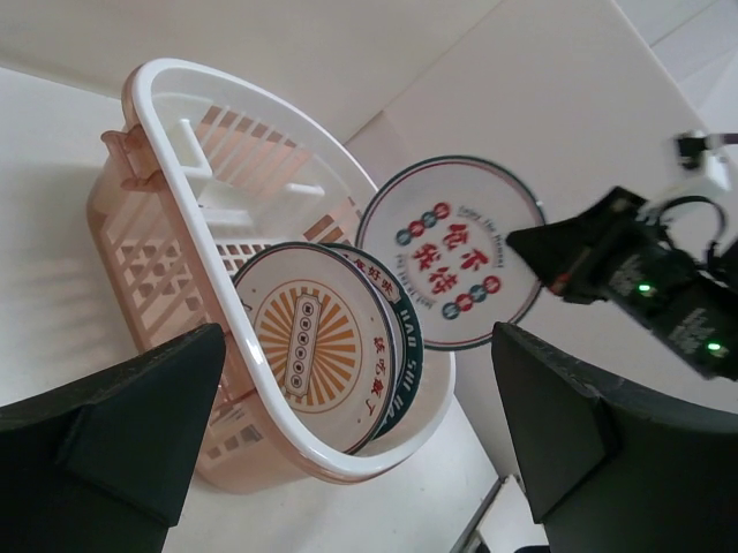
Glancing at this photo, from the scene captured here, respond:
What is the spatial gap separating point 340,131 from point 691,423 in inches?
35.53

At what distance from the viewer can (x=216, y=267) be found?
0.310 meters

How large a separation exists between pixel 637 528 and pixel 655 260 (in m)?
0.310

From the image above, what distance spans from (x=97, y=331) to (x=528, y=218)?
15.89 inches

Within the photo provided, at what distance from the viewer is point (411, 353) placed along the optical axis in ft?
1.238

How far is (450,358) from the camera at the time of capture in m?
0.502

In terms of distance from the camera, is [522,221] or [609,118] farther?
[609,118]

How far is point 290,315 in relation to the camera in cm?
41.3

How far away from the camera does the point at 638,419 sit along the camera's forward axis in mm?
68

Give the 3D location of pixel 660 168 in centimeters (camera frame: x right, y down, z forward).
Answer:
(43.4, -17.2, 67.3)

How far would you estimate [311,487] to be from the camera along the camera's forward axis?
0.479 metres

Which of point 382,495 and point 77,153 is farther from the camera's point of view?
point 382,495

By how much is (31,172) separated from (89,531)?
1.511 feet

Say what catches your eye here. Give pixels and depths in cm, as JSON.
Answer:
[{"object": "green-rimmed plate", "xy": [406, 347], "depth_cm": 37.5}, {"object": "orange sunburst plate", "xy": [306, 347], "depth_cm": 40.8}]

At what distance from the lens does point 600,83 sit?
0.703 m

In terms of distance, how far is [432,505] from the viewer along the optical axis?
0.613m

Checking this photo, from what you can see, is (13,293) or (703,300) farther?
(13,293)

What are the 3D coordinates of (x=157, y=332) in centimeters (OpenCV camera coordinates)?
(-18.1, 4.2, 37.9)
